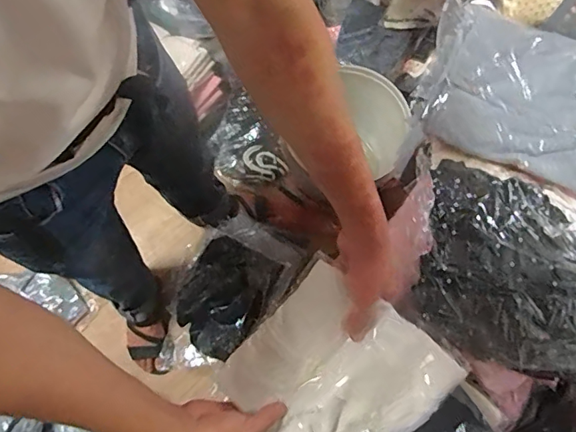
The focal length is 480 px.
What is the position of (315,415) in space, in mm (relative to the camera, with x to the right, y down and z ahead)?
(33, 229, 561)

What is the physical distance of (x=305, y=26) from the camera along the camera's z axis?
0.38 meters

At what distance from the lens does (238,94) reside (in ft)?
4.29

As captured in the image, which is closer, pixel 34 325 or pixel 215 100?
pixel 34 325

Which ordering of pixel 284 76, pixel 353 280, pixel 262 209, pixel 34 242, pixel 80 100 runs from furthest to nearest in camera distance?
1. pixel 262 209
2. pixel 34 242
3. pixel 353 280
4. pixel 284 76
5. pixel 80 100

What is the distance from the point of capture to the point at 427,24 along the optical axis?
1207mm

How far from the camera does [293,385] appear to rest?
0.55 meters

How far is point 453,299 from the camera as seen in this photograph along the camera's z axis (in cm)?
59.8

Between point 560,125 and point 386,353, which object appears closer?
point 386,353

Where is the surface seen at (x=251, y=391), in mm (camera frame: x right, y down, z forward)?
(-42, 203, 566)

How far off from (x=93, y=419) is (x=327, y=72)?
1.225 feet

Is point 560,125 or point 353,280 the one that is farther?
point 560,125

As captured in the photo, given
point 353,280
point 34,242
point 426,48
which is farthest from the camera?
point 426,48

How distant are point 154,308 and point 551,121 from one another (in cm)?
102.8

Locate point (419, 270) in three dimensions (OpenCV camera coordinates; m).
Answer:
(0.174, 0.071, 0.627)

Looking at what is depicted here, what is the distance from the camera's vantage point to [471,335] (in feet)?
1.96

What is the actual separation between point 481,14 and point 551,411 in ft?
1.93

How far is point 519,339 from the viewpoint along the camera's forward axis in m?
0.58

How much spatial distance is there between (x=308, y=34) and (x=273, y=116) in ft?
0.28

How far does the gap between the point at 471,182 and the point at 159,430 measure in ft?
1.51

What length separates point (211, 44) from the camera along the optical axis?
4.151 ft

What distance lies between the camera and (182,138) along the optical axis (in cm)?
93.0

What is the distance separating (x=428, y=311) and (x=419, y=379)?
88mm
